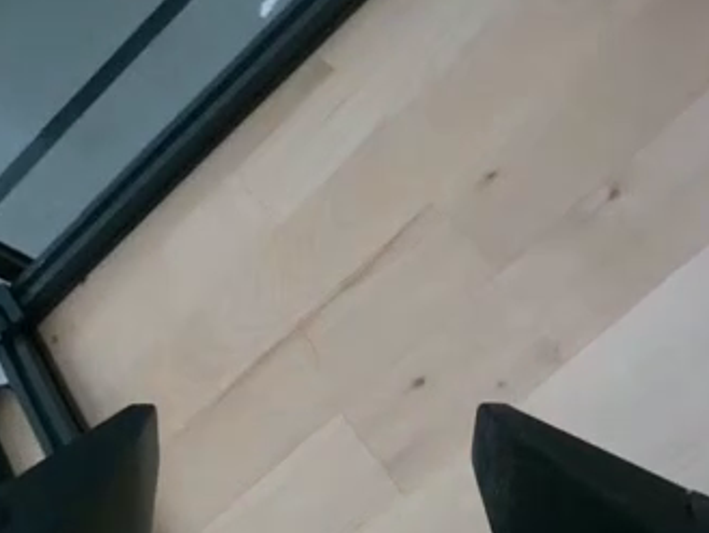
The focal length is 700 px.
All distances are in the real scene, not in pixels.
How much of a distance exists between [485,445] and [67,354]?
1.072 ft

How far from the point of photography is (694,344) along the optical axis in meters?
0.278

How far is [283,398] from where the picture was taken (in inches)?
12.75

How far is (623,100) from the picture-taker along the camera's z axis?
32.0cm

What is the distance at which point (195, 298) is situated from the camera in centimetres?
35.9

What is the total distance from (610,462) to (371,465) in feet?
0.736

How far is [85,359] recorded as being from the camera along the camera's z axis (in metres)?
0.369

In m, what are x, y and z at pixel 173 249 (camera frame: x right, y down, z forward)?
(-0.100, -0.010, 0.374)

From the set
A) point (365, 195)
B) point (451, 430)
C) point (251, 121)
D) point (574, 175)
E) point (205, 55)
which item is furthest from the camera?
point (205, 55)

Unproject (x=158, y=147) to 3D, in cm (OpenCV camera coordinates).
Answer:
(-10.8, -6.5, 37.6)

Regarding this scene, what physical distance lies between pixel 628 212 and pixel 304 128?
161 millimetres

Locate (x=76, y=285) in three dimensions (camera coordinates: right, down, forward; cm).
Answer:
(-16.1, 1.1, 38.7)

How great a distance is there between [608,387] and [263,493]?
153 millimetres

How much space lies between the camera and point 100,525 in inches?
2.88

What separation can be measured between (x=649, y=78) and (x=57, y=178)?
1546 mm

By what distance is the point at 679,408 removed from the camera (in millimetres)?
272

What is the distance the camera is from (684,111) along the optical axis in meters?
0.310

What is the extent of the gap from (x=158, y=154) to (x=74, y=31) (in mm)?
1614

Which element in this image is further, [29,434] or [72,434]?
[29,434]

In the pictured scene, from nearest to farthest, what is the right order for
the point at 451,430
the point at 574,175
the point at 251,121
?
the point at 451,430
the point at 574,175
the point at 251,121

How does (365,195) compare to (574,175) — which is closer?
(574,175)

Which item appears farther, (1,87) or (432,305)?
(1,87)

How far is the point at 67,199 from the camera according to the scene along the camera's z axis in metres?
1.571
